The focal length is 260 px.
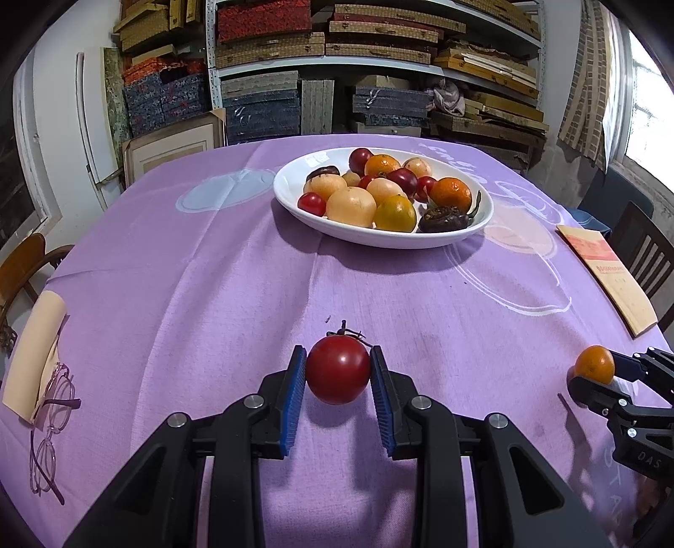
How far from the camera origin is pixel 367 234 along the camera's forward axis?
196mm

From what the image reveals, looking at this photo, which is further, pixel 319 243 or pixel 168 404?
pixel 319 243

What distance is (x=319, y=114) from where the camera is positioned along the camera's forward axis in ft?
3.685

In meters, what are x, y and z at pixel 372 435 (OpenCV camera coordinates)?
(0.019, 0.080, 0.124)

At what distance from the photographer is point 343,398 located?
0.374 feet

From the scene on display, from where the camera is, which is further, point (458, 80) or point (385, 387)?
point (458, 80)

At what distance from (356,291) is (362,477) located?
0.134m

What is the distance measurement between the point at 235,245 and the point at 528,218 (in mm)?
410

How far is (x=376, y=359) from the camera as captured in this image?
113 millimetres

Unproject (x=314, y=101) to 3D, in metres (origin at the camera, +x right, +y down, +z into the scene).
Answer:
(-0.123, -0.950, 1.070)

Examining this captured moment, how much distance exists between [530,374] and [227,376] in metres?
0.210

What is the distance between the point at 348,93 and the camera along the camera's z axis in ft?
3.698

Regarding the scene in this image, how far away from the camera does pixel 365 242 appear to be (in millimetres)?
210

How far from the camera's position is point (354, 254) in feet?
0.761

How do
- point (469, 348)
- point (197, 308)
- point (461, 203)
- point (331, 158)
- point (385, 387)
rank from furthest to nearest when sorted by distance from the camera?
point (331, 158)
point (461, 203)
point (197, 308)
point (469, 348)
point (385, 387)

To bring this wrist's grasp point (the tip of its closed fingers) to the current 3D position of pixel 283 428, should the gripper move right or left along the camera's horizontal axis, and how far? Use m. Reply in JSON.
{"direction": "left", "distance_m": 0.017}

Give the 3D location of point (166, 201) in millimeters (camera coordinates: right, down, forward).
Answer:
(-291, -146, 350)

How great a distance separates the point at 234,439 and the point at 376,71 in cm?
155.3

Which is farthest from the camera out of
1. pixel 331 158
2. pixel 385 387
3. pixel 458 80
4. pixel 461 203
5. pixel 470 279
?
pixel 458 80

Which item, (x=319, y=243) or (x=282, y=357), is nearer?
(x=282, y=357)

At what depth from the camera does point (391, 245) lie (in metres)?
0.205

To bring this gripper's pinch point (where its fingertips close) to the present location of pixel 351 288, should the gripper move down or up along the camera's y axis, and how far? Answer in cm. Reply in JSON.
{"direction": "up", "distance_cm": 3.4}

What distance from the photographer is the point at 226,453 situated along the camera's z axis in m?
0.055

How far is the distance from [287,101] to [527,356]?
1392 millimetres

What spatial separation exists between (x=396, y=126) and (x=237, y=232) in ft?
4.135

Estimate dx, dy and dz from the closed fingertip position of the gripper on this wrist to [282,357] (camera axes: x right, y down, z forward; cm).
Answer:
(-3.5, 0.9, 2.7)

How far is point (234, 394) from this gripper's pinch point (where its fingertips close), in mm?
69
